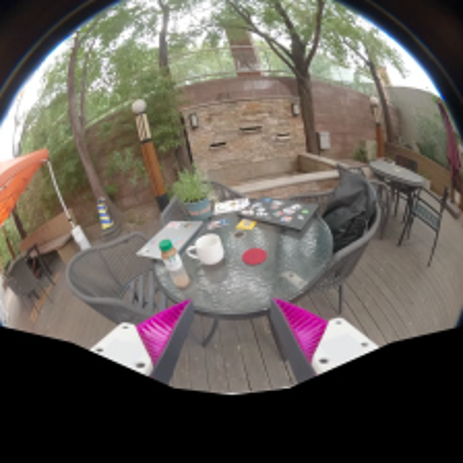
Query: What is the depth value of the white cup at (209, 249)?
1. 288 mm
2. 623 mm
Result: 2. 623 mm
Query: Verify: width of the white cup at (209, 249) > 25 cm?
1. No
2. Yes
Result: 1. No
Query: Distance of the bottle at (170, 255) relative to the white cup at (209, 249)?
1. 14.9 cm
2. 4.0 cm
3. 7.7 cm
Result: 1. 14.9 cm
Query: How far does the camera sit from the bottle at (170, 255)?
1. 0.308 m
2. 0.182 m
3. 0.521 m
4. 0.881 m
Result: 3. 0.521 m
